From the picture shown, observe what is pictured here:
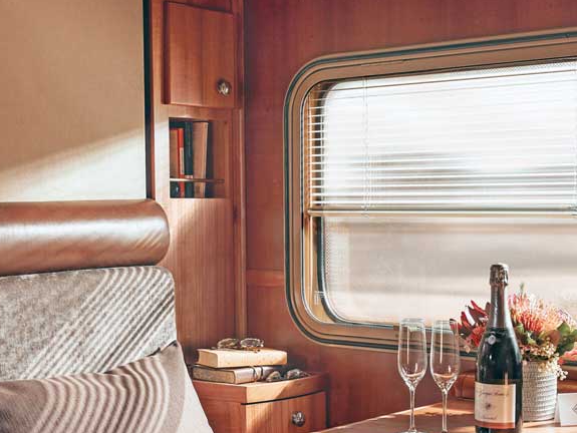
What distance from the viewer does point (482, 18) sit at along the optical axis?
11.0ft

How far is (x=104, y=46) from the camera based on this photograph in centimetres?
359

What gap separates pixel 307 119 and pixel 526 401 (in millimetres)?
1327

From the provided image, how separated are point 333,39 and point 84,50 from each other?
0.79 metres

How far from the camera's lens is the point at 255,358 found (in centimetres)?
358

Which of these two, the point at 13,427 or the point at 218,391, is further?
the point at 218,391

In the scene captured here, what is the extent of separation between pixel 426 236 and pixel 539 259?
41cm

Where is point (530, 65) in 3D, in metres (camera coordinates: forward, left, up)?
(3.28, -0.69, 0.43)

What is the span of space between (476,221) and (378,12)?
73cm

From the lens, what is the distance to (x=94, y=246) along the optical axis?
10.9 ft

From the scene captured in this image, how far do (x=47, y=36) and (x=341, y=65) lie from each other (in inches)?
36.3

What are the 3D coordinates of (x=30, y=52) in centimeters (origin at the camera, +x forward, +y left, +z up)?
(338, 75, 48)

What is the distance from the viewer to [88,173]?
352 cm

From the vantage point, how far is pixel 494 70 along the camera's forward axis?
11.0ft

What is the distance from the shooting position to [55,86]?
11.3ft

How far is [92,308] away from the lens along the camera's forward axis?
10.6 feet

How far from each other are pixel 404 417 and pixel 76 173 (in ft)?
4.08

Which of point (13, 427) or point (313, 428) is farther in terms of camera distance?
point (313, 428)

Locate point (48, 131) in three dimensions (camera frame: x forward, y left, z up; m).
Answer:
(3.42, 0.71, 0.25)

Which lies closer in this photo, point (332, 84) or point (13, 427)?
point (13, 427)

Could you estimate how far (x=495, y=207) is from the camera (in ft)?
11.0
